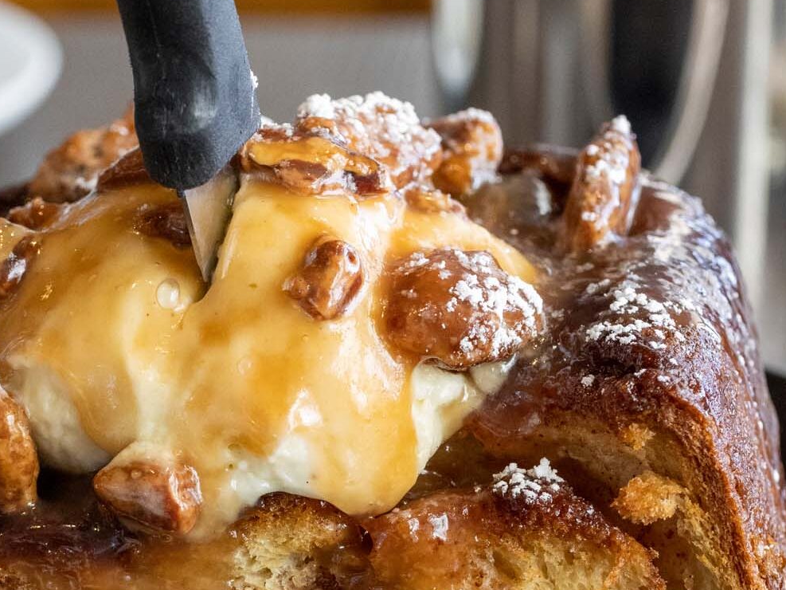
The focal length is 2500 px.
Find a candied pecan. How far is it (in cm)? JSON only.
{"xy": [459, 308], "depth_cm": 36.4}
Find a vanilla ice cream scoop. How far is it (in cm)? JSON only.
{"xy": [267, 330], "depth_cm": 36.1}
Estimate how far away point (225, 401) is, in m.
0.361
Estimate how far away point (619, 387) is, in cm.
36.7
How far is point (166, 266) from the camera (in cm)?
36.8
